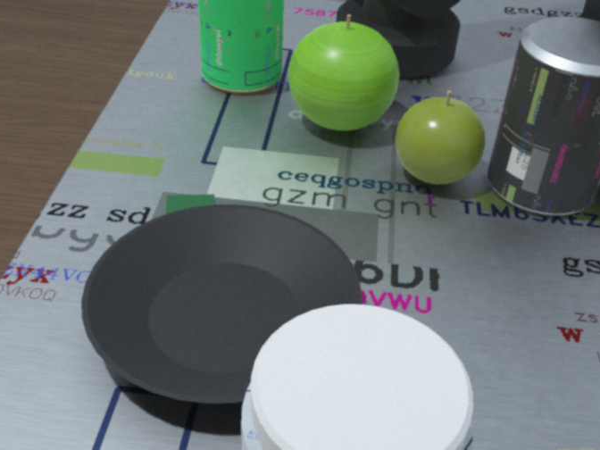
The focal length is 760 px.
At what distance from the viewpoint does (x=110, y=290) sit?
0.407m

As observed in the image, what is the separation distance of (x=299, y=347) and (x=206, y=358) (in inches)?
5.22

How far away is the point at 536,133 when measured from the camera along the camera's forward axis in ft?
1.524

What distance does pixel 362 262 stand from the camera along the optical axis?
45.6cm

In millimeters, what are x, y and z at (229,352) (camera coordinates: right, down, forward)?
(-37, 66, 393)

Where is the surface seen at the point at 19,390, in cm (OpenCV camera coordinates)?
(-13.9, 8.2, 37.4)

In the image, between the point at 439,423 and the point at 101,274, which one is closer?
the point at 439,423

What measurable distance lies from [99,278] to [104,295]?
0.012 metres

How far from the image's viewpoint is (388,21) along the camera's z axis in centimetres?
62.7

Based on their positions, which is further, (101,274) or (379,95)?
(379,95)

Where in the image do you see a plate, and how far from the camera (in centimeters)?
[208, 295], 42.4 centimeters

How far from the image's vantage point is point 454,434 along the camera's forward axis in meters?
0.243

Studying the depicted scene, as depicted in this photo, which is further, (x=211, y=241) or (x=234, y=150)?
(x=234, y=150)

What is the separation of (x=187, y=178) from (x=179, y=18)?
253 mm

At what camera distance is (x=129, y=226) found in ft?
1.553

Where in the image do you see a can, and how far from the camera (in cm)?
(562, 113), 44.8 cm

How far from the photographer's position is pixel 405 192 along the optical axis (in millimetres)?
513

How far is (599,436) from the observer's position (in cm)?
36.7

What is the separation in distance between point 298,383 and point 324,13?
539 millimetres
